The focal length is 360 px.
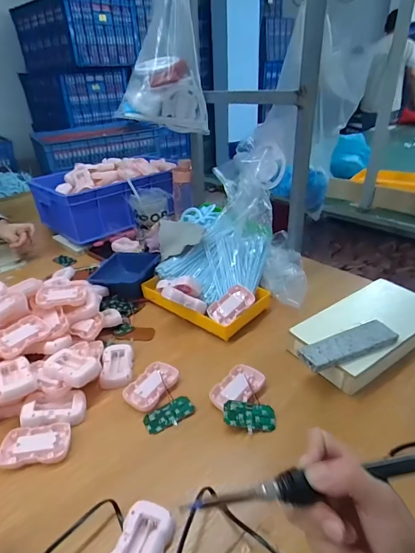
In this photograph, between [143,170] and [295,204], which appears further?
[143,170]

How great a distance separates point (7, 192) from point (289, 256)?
1.937 meters

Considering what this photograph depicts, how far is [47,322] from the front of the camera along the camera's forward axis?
0.635 metres

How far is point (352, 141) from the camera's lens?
1.489 meters

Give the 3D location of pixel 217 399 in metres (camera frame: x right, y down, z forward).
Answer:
(0.015, 0.186, 0.539)

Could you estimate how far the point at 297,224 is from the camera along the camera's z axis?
0.781 meters

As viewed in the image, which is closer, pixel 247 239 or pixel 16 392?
pixel 16 392

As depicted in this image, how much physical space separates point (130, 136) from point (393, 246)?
1.801 m

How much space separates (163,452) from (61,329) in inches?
11.38

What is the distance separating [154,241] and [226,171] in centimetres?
23.5

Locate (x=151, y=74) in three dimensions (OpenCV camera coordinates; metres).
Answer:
(-0.122, -0.442, 0.775)

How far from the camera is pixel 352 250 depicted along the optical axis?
66.78 inches

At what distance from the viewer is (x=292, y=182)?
74.2cm

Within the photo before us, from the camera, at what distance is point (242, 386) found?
0.554 metres

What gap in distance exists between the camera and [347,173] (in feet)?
4.579

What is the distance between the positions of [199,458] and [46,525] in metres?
0.189

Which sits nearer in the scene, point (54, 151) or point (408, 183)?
point (408, 183)

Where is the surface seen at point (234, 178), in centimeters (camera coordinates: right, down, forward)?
(6.3, -22.9, 83.0)

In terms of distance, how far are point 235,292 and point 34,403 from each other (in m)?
0.386

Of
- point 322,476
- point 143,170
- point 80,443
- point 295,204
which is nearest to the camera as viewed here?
point 322,476

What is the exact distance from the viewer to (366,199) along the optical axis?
119.4 cm

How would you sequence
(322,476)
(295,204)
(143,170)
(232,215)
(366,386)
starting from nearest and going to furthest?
(322,476)
(366,386)
(295,204)
(232,215)
(143,170)

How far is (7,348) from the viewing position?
561mm
